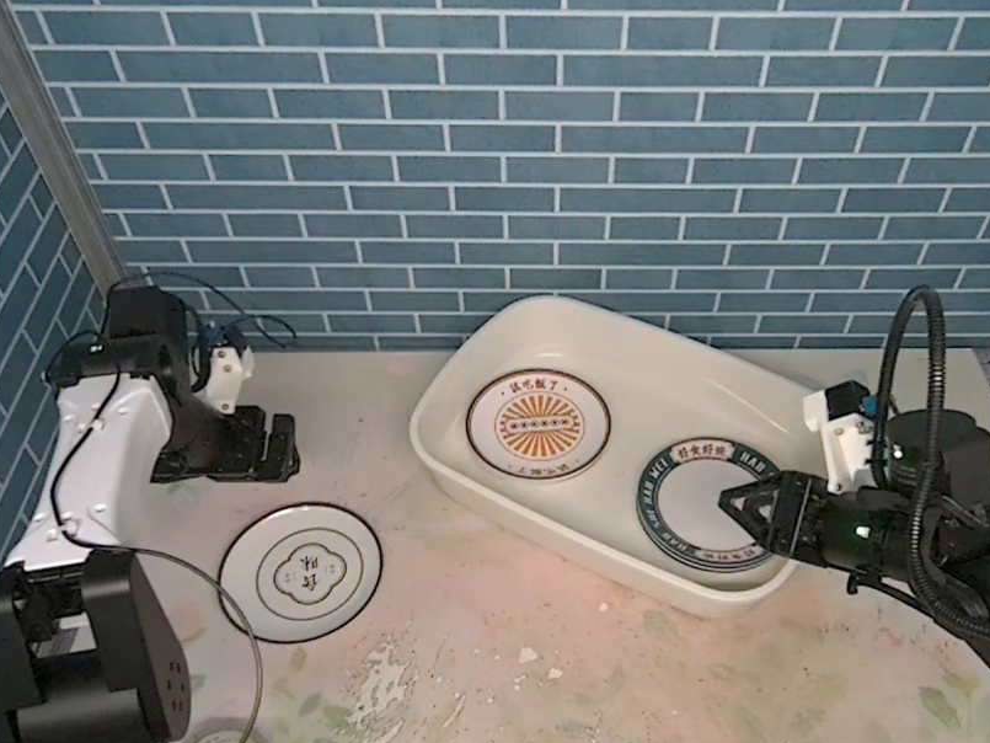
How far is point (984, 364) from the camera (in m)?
1.26
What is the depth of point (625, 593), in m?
1.00
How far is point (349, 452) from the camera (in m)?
1.14
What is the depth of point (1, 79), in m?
0.93
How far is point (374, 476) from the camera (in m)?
1.10
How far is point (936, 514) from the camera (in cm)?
58.5
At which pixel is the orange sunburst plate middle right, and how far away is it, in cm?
(530, 425), 113.7 cm
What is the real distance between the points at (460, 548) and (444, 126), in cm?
47.5
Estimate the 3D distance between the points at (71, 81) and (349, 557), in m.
0.59
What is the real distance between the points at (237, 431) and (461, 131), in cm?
42.6
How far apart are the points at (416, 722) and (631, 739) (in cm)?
21.6
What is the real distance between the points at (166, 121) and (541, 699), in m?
0.75
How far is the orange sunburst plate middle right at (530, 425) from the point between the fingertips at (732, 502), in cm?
40.4
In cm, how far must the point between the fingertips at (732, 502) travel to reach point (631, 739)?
27.9
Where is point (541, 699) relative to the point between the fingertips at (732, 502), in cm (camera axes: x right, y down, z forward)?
-16.6, 21.2, 14.3
